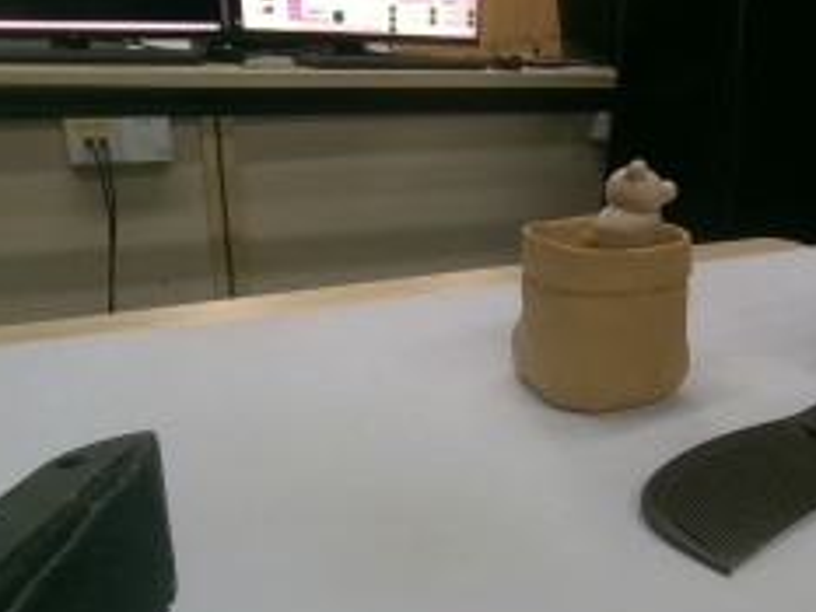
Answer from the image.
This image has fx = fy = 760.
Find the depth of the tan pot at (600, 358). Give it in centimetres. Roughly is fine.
34
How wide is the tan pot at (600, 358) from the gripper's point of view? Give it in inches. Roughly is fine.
3
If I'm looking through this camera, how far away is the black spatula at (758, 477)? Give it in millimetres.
298
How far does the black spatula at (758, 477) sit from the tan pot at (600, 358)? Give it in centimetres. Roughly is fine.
8
